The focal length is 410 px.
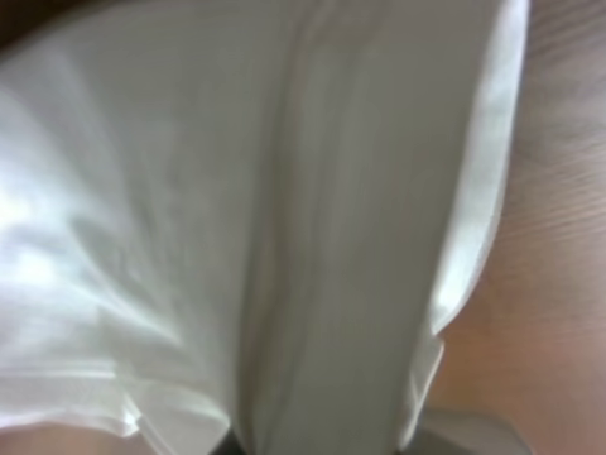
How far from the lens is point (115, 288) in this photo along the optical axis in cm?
16.1

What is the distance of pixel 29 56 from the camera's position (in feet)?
0.348

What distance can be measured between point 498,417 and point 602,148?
14.2cm

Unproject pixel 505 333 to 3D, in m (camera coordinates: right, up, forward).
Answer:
(0.073, -0.038, 0.147)

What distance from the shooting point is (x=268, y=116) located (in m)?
0.106

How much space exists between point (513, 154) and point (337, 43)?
5.1 centimetres

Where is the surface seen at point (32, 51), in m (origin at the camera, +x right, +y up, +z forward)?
(-0.070, 0.046, 0.105)

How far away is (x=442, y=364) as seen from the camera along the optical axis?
0.167 metres

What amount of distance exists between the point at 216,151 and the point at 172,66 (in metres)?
0.025

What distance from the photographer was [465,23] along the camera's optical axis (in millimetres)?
85

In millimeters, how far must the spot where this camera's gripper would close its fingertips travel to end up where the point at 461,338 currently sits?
84

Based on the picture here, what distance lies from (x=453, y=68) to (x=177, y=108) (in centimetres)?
7.0

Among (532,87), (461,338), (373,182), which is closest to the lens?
(532,87)

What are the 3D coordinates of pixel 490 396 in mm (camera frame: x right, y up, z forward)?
(82, -73, 177)

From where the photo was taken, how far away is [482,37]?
86mm

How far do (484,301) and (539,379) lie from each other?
0.055 metres

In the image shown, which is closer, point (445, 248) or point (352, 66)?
point (352, 66)

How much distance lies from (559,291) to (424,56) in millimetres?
89

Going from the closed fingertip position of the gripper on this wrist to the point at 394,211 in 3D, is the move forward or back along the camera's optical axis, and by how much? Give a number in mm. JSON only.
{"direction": "forward", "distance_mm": 21}

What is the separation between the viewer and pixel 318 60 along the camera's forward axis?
95 mm

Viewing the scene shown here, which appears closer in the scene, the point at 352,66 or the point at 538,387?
the point at 352,66

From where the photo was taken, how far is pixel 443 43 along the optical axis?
0.291 ft

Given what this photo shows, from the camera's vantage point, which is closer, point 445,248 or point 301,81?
point 301,81

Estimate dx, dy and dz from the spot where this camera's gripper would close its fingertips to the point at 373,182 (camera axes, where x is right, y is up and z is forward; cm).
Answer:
(1.9, 4.7, 1.6)

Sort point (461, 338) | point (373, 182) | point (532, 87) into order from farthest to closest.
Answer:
point (461, 338)
point (373, 182)
point (532, 87)

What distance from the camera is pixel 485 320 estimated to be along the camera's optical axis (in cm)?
14.5

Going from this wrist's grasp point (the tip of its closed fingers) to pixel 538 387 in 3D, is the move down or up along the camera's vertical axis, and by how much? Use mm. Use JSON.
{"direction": "down", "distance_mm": 31}
